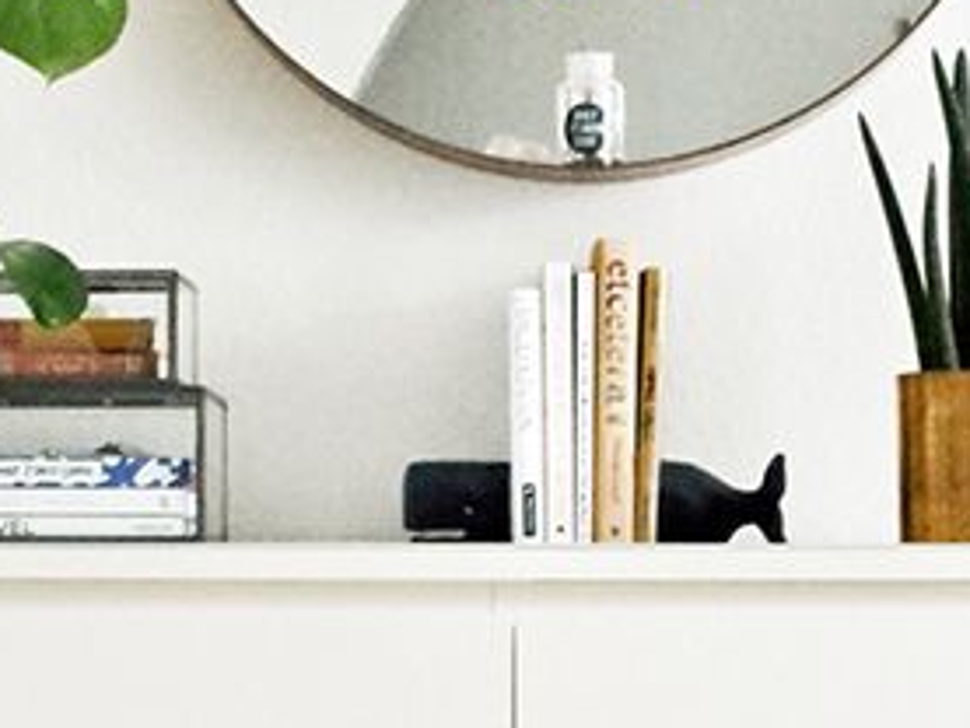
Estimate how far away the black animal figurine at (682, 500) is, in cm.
219.1
